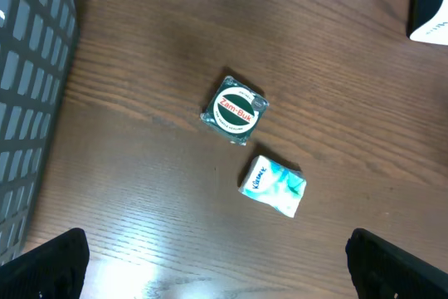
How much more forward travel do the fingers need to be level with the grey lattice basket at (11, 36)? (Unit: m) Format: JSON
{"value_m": 0.120}

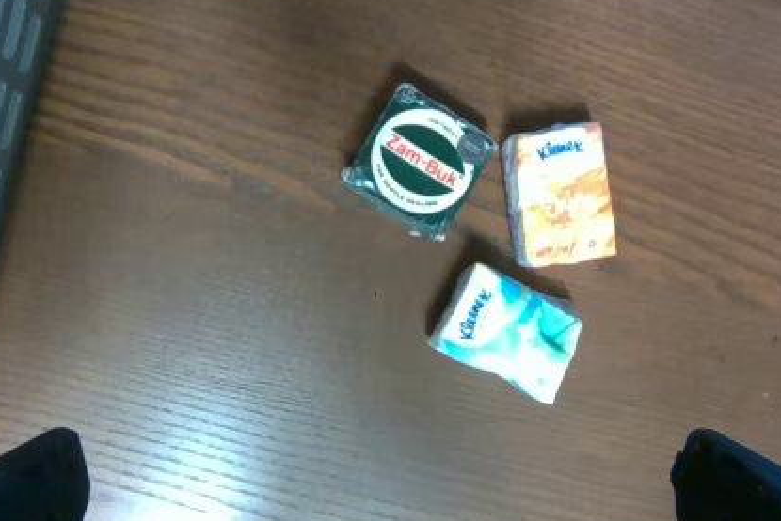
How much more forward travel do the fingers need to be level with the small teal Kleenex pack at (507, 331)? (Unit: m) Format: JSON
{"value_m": 0.200}

